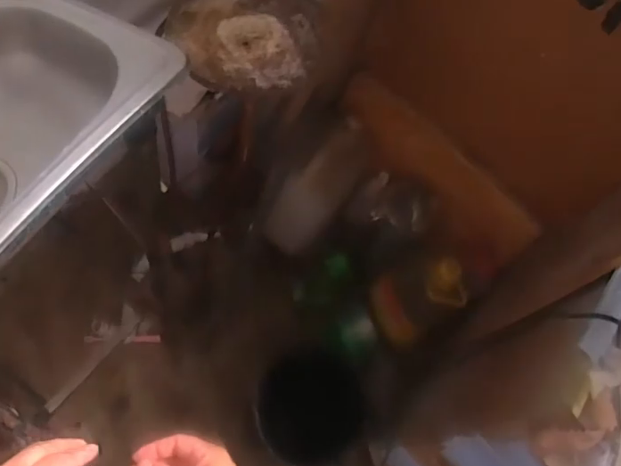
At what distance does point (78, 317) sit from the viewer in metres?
1.146

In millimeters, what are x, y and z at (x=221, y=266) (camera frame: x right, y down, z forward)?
(-214, 81, 1309)

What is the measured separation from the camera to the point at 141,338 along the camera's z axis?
1.216 meters

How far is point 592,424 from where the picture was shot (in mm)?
671

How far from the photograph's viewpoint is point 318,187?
1.226 metres

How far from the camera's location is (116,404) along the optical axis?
46.15 inches

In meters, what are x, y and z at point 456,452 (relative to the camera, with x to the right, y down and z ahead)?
(0.283, 0.365, 0.912)

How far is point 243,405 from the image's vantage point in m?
1.275

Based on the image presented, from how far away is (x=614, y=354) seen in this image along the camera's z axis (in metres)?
0.688

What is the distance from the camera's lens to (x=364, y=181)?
1.221 meters

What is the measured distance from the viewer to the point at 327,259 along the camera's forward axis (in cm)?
125.8
